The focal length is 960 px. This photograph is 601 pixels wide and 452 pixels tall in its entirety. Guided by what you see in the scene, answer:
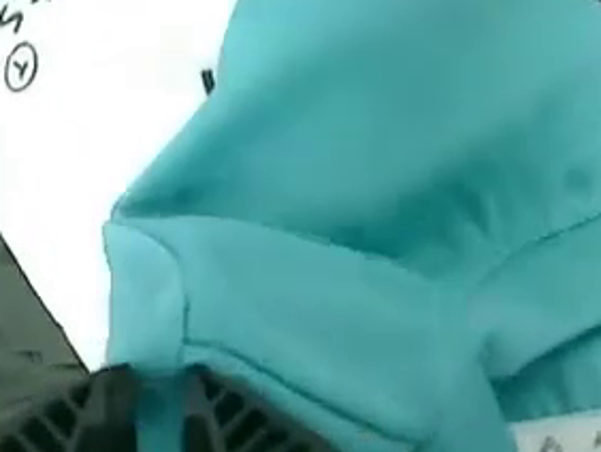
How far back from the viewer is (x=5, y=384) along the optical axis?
11.19 inches

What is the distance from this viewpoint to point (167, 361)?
0.14 m

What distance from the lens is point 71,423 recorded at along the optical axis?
11.8 centimetres

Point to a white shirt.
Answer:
[133,77]

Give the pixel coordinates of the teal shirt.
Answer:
(514, 205)

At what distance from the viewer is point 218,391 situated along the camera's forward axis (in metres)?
0.13
